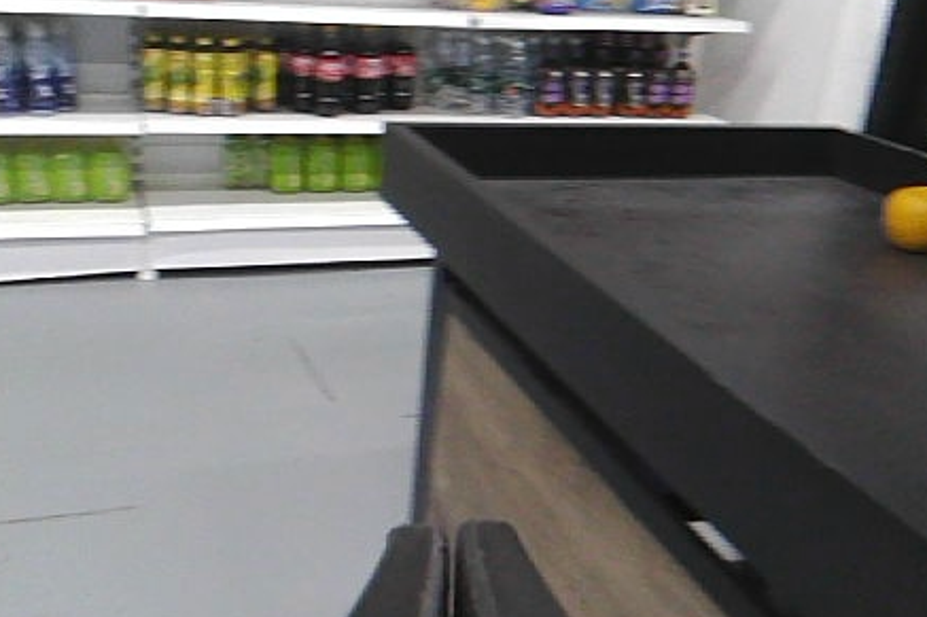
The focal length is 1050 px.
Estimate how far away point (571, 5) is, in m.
3.272
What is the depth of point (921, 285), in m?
1.138
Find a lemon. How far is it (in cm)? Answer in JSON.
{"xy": [919, 215], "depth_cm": 122.7}
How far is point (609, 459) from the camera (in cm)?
96.5
